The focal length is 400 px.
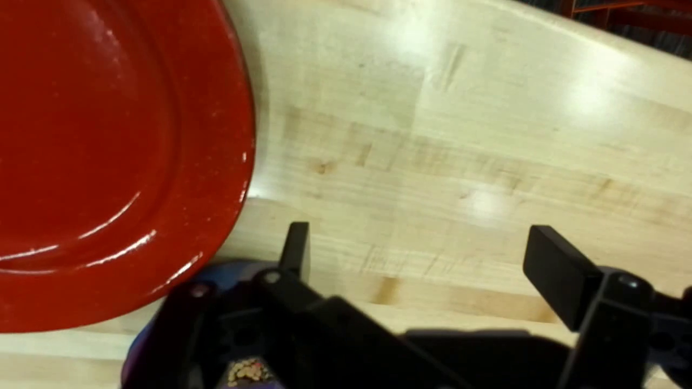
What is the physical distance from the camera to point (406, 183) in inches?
9.49

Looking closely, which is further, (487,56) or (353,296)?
(353,296)

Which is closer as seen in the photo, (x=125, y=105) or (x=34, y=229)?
(x=125, y=105)

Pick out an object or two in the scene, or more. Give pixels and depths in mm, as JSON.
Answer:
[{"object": "round purple plastic bowl", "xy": [232, 273], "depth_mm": 238}]

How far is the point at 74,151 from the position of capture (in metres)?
0.199

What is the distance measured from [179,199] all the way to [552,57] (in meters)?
0.213

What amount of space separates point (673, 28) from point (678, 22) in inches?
0.75

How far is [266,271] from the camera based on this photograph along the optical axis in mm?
114

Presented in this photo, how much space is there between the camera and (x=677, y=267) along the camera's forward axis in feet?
1.034

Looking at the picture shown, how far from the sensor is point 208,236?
0.699 ft

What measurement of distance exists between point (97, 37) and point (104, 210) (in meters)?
0.090

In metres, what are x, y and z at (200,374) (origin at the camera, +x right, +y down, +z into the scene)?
(-0.031, 0.038, 0.084)

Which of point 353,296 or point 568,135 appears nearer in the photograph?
point 568,135

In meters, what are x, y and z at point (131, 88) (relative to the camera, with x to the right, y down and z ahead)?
(-0.102, -0.050, 0.188)

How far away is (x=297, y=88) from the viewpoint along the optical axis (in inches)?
8.01

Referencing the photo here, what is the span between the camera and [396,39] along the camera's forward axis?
0.651ft

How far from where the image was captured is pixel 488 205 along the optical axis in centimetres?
25.8

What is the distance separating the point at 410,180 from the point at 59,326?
221 mm
